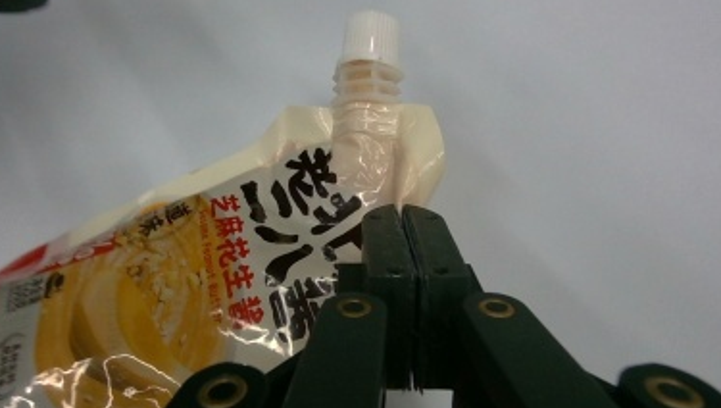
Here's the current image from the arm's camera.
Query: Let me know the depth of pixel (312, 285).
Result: Around 8.9 cm.
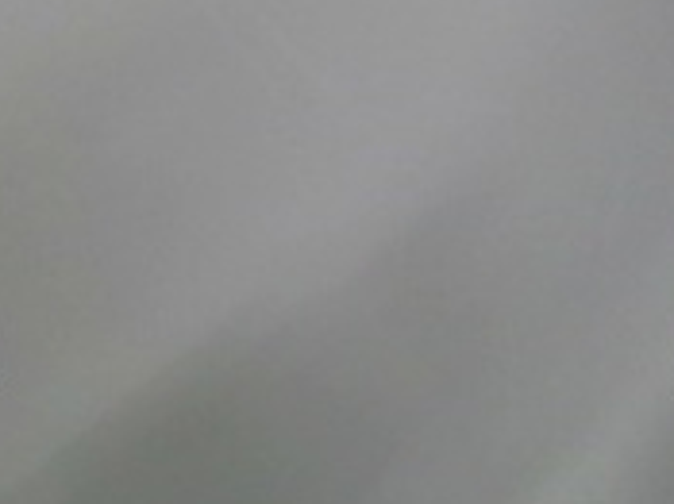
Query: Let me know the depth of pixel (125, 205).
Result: Around 15.6 cm.
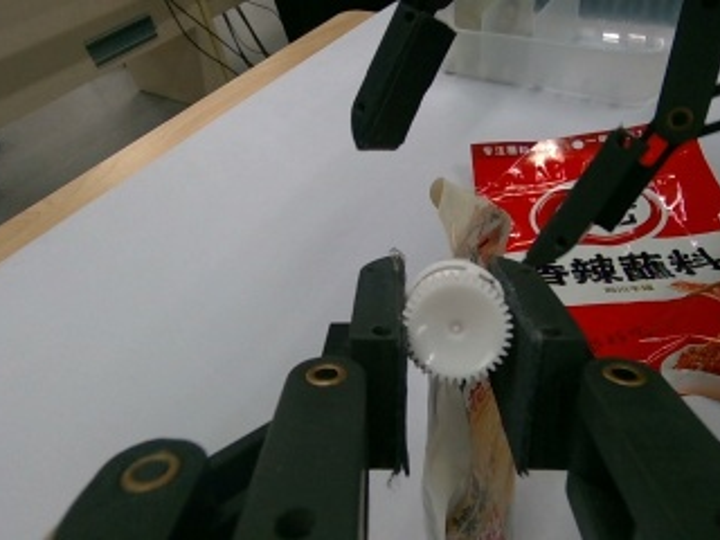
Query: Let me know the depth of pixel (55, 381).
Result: Around 30.3 cm.
